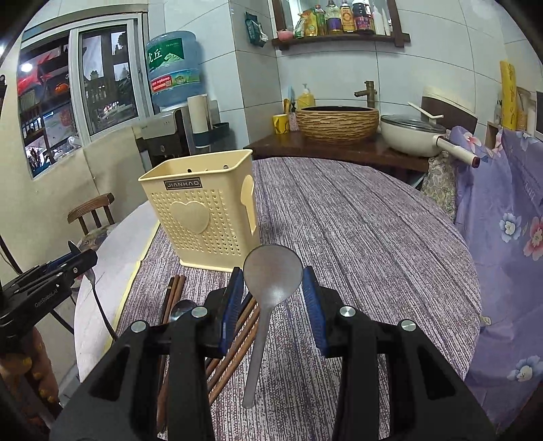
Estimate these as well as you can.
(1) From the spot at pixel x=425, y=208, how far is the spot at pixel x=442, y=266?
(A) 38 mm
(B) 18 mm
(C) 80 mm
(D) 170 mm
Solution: (D)
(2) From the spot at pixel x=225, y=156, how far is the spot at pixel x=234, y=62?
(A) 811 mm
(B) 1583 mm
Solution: (A)
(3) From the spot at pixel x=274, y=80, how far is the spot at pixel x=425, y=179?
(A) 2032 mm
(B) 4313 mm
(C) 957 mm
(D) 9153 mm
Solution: (C)
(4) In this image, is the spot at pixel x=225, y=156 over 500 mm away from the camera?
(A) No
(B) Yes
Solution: (A)
